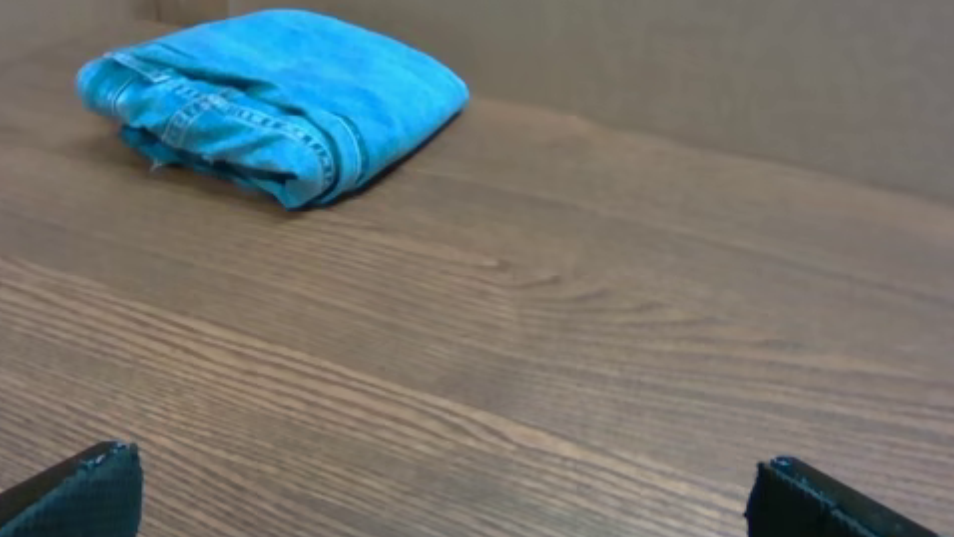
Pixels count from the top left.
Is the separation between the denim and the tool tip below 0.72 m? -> yep
